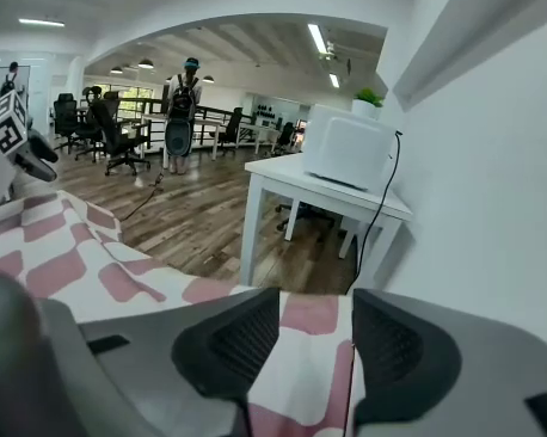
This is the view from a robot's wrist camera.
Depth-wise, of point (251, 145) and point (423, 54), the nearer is point (423, 54).
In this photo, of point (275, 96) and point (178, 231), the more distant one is point (275, 96).
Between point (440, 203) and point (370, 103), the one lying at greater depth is point (370, 103).
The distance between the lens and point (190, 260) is 1196 millimetres.
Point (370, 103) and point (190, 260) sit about 1371 millimetres from each other.
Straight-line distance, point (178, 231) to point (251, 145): 4553 millimetres.
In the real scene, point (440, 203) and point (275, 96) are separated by 5104 millimetres, point to point.
